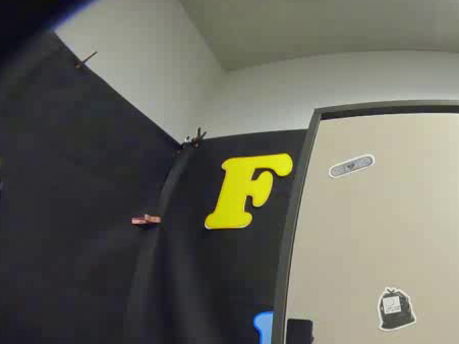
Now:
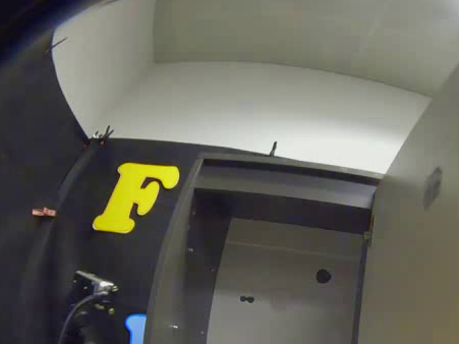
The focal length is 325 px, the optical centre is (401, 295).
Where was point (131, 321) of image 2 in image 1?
[259, 320]
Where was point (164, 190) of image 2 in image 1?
[278, 178]
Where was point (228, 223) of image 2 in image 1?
hidden
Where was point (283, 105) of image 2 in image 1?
[384, 83]
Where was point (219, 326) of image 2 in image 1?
hidden
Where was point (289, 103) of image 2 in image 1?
[389, 80]
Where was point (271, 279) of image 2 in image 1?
hidden
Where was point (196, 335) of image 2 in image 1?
hidden
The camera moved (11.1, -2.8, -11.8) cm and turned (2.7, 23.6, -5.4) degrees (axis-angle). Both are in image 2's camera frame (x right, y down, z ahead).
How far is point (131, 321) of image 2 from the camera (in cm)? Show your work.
Same point in image 1: (259, 320)
Lens distortion: too large to triangulate
Depth by eye: about 70.9 cm
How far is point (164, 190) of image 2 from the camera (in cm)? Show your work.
Same point in image 1: (278, 178)
Lens distortion: too large to triangulate
Depth by eye: about 86.7 cm
